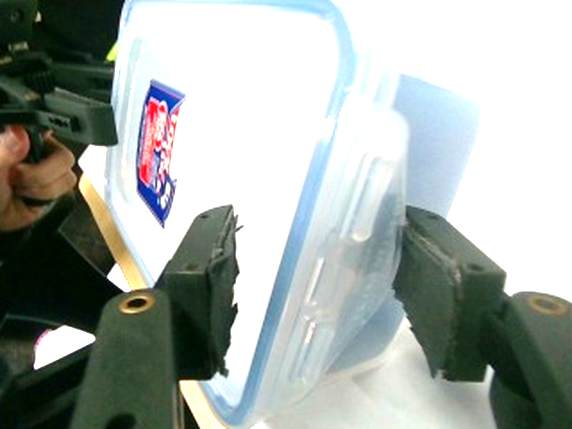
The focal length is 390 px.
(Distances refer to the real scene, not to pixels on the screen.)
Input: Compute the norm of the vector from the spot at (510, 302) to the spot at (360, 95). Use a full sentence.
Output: The spot at (360, 95) lies at a distance from the spot at (510, 302) of about 4 cm.
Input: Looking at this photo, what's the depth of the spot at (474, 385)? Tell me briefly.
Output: The depth of the spot at (474, 385) is 13 cm.
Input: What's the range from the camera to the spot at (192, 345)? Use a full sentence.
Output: The picture puts the spot at (192, 345) at a depth of 7 cm.
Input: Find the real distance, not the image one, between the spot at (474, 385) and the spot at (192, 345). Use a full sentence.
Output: Taking depth into account, the spot at (474, 385) and the spot at (192, 345) are 11 cm apart.
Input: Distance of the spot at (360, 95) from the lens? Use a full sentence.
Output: Relative to the camera, the spot at (360, 95) sits at a depth of 7 cm.
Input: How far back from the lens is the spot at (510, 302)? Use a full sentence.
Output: The estimated depth of the spot at (510, 302) from the camera is 7 cm.
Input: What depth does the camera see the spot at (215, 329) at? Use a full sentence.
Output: Measured from the camera, the spot at (215, 329) is 7 cm away.
